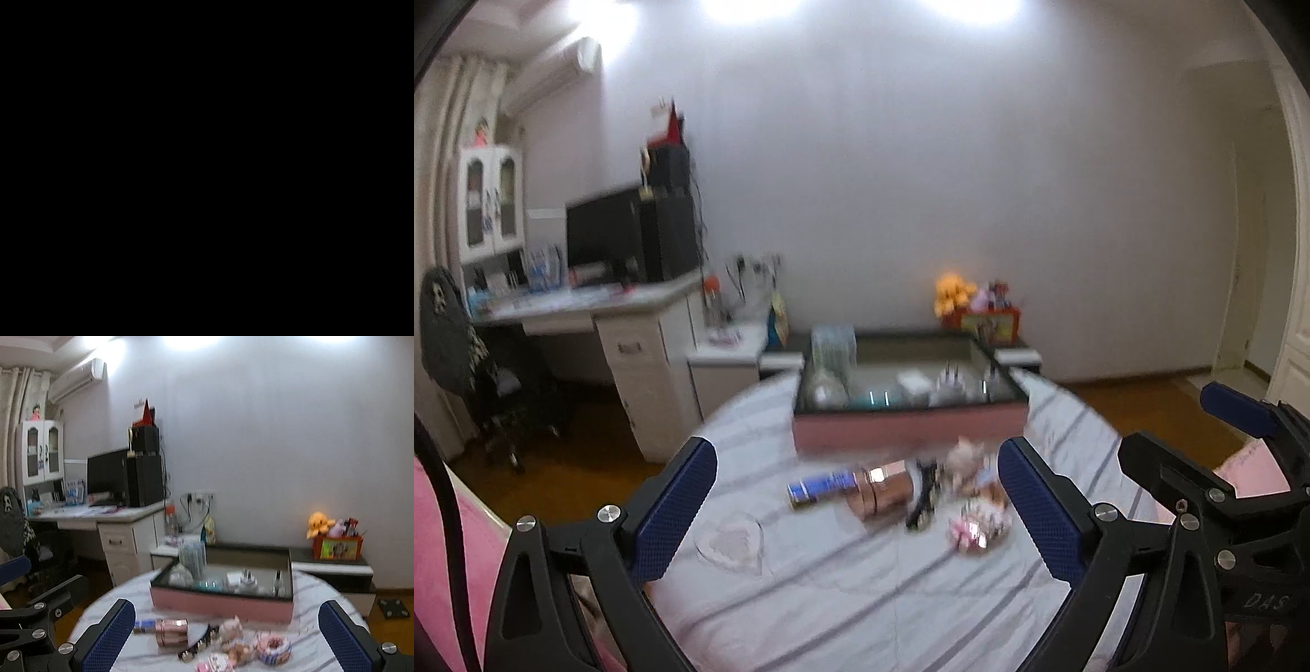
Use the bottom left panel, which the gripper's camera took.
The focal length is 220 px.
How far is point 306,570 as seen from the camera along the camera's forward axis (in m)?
1.105

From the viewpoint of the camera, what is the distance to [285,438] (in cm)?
137.9

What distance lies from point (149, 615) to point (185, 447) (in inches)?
55.25

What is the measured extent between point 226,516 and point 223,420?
2.307 ft

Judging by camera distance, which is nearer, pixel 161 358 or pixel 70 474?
pixel 161 358

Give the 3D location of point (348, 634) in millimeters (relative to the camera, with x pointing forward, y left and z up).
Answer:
(64, -58, -52)

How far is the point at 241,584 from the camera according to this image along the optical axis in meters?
0.392

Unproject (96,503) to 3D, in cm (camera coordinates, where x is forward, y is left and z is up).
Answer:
(181.5, 99.0, 4.1)

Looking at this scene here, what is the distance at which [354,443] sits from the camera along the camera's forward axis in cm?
122.1

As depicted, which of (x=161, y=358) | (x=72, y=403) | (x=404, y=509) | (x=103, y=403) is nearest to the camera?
(x=404, y=509)

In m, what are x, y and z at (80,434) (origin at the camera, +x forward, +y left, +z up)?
(1.973, 1.335, 0.787)

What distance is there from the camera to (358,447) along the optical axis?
1.214 metres

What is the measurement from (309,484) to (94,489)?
67.52 inches

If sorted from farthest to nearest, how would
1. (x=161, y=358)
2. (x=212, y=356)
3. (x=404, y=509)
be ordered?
1. (x=161, y=358)
2. (x=212, y=356)
3. (x=404, y=509)

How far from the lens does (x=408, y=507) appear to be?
112.0 cm

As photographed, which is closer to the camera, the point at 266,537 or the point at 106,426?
the point at 266,537

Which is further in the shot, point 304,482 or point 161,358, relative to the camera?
point 161,358

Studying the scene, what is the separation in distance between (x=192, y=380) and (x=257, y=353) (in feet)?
1.744

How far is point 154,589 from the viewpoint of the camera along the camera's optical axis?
0.396 metres

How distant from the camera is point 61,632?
3.562 ft

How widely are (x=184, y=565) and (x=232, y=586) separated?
0.411 ft

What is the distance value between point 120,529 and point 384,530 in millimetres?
1819

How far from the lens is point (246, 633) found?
0.311 metres
